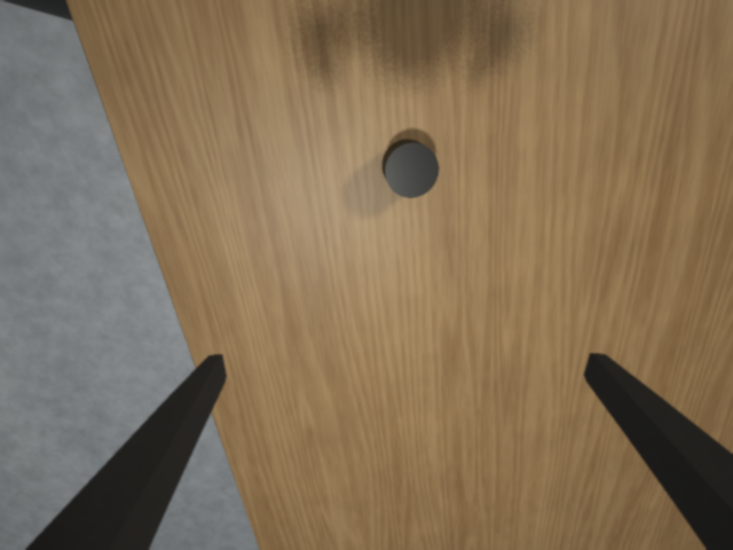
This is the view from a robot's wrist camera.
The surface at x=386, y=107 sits 340mm from the camera.
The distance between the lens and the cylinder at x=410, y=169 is 327mm.
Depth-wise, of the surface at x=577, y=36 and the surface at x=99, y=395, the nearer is the surface at x=577, y=36.
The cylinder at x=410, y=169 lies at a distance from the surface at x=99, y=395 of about 1737mm.
